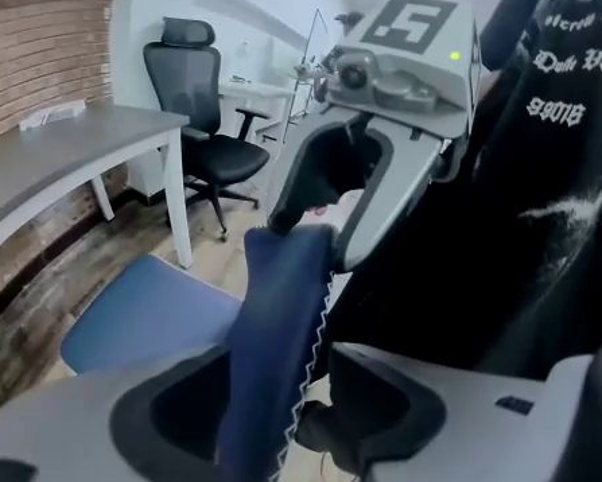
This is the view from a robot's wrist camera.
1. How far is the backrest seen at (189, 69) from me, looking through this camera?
806 millimetres.
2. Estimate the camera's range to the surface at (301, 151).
134 millimetres.
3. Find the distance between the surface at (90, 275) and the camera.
725 millimetres.
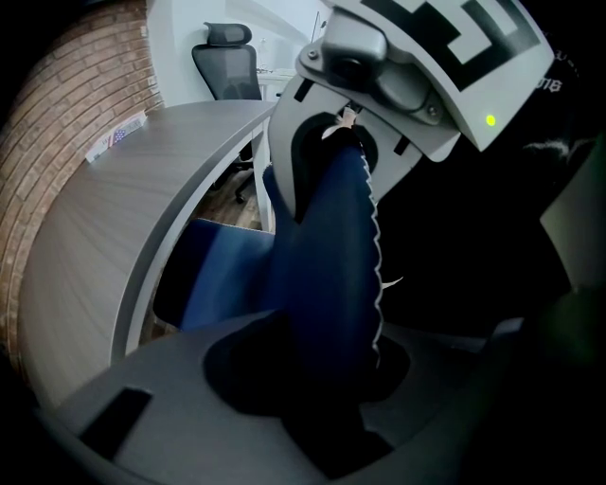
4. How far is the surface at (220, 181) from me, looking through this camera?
1021 millimetres.
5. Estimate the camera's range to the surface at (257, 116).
272 millimetres.
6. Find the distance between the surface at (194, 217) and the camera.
907 millimetres.
